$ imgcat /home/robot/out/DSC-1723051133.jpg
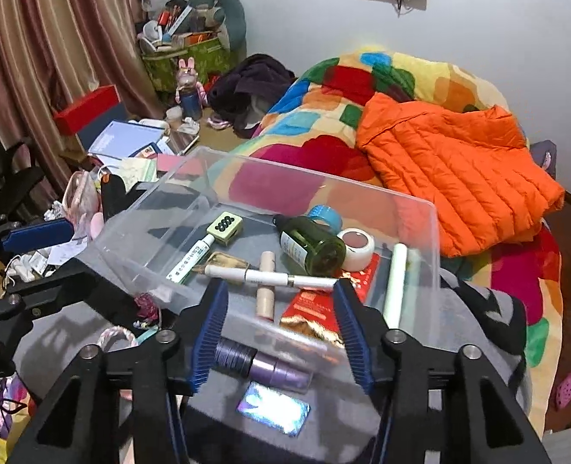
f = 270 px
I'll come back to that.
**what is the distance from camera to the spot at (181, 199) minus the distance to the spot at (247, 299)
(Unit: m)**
0.036

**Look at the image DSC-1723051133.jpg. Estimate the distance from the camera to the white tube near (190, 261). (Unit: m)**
0.241

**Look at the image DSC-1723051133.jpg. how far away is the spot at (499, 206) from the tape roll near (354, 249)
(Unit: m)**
0.317

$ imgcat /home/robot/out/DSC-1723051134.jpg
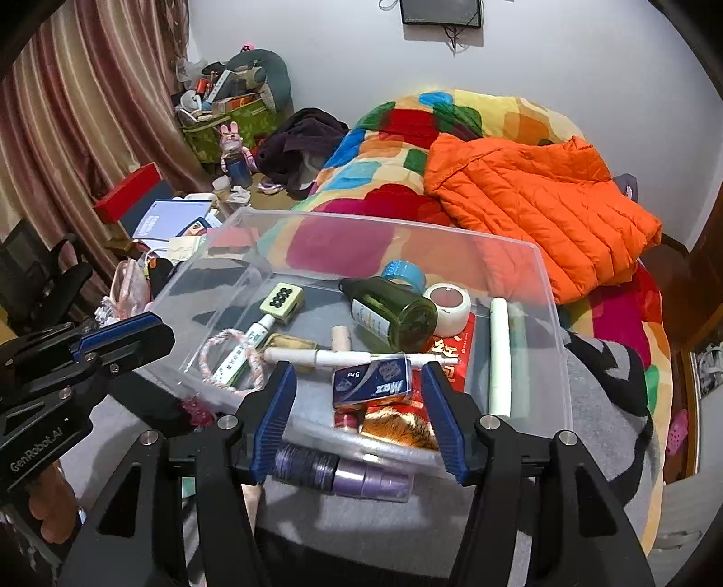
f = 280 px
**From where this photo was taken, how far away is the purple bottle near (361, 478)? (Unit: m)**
0.131

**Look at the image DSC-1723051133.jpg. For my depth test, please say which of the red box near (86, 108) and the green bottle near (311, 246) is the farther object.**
red box

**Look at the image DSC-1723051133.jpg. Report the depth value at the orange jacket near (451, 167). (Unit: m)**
0.403

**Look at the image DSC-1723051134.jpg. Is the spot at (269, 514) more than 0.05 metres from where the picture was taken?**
Yes

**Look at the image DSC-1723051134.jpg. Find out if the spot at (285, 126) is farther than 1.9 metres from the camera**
No

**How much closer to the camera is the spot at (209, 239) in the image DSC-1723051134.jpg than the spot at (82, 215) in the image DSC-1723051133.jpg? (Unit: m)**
0.368

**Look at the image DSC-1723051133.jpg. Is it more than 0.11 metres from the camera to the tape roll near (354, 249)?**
Yes

